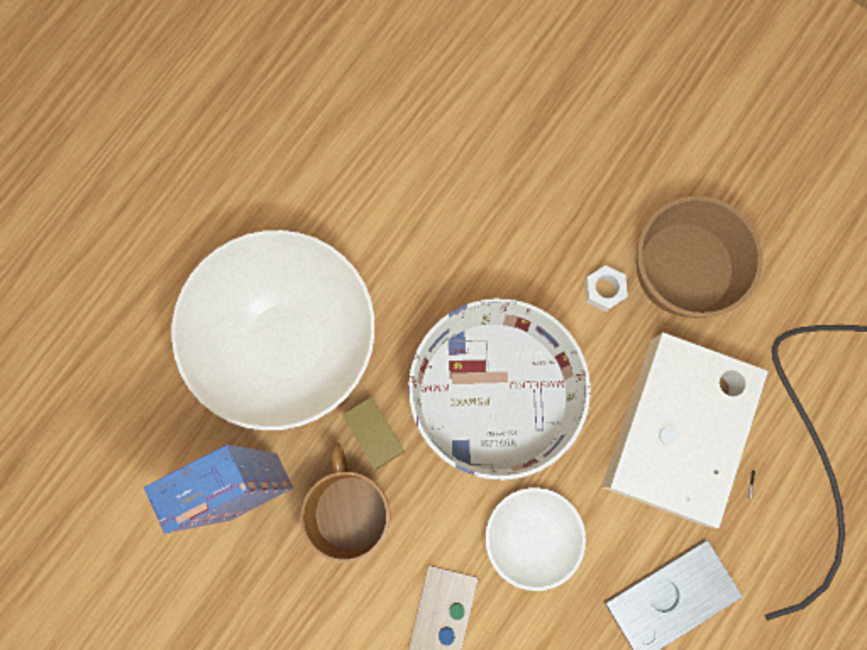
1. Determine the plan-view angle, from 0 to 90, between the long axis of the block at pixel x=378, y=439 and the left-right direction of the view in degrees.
58
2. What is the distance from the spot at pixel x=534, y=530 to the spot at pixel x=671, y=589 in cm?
14.4
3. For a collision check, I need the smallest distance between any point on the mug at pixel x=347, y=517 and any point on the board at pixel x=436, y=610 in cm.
5.2
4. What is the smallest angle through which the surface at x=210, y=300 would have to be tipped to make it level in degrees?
59
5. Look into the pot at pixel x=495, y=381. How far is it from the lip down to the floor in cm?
8.2
